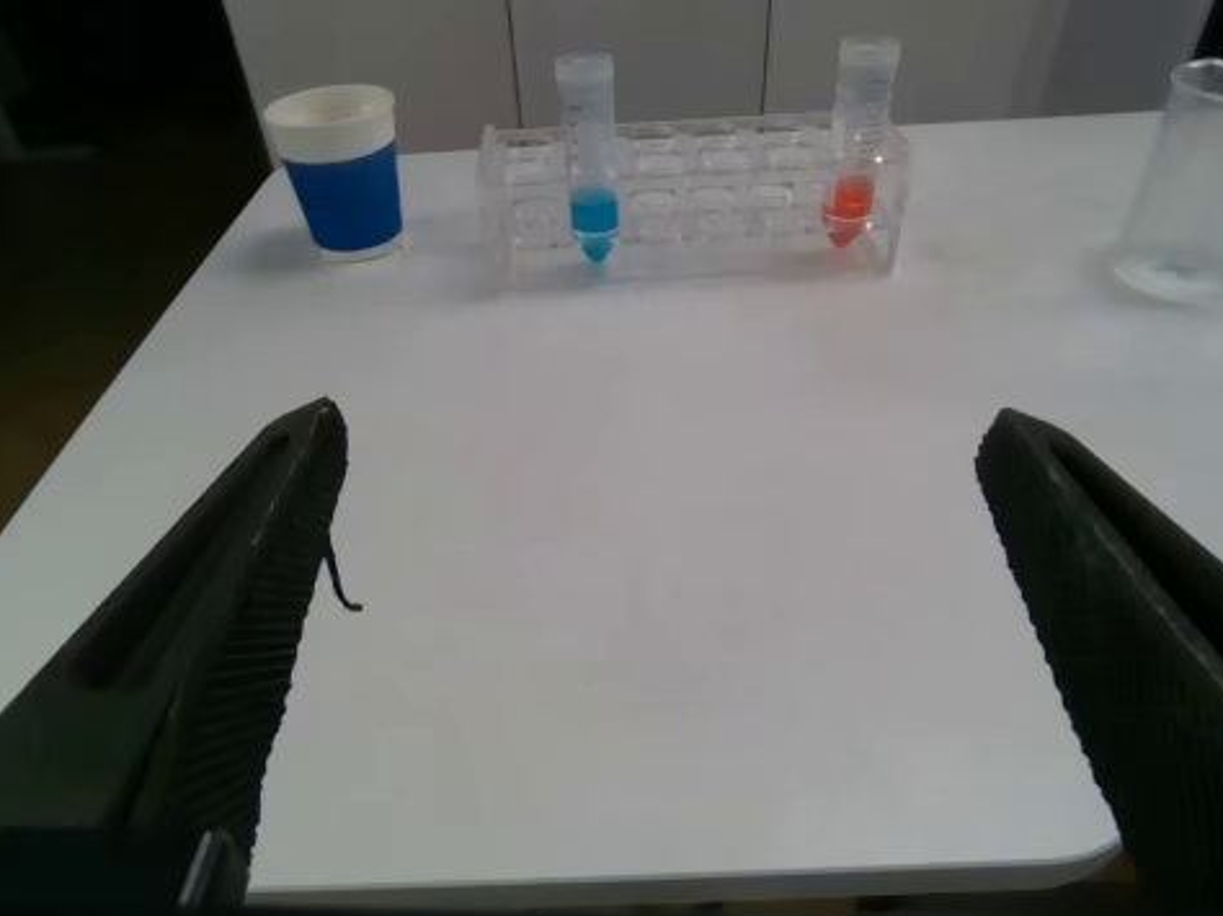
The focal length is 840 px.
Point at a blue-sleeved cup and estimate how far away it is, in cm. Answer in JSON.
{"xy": [326, 119], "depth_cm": 52.2}
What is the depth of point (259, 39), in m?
1.184
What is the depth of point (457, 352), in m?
0.451
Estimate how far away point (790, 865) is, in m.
0.240
